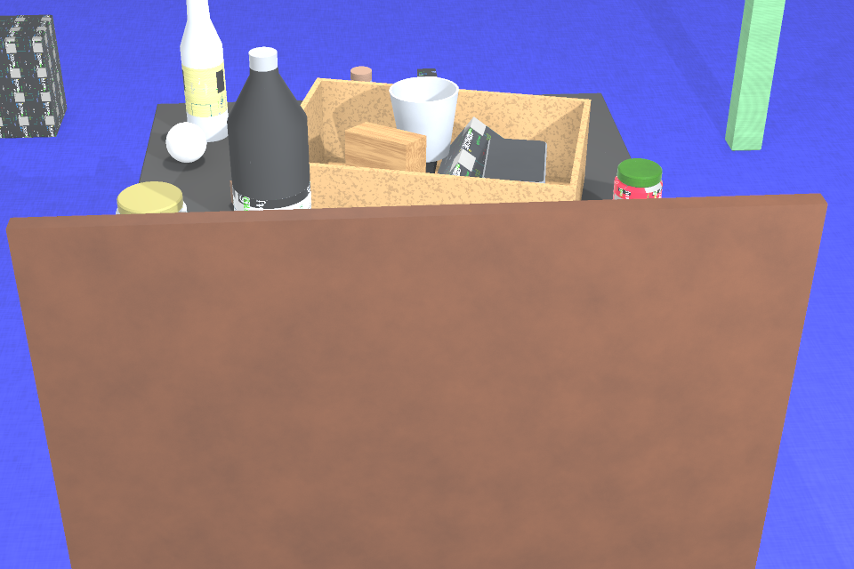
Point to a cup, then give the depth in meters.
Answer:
[427, 113], 1.670 meters

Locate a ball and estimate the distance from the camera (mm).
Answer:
(186, 142), 1801 mm

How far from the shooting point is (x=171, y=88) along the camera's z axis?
386.9 centimetres

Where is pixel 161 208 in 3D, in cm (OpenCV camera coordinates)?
(-31.2, -8.9, 151.8)

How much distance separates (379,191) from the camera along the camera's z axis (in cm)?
157.5

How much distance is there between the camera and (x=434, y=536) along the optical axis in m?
1.332

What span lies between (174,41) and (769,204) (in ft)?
10.868

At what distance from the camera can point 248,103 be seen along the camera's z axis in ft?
4.546

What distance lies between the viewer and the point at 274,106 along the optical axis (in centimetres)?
138.4

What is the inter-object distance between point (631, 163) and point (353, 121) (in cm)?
41.4

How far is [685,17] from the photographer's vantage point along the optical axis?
4399 mm

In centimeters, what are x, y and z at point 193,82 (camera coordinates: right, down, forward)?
(-33.4, -28.9, 184.4)

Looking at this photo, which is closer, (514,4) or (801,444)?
(801,444)

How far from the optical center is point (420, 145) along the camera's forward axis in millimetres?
1655

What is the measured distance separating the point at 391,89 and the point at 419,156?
0.356 ft

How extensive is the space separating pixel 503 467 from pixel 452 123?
57.8cm

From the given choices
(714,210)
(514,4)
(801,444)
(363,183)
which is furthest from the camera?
(514,4)

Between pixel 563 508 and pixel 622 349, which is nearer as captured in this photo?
pixel 622 349

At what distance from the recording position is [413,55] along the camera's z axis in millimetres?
4098
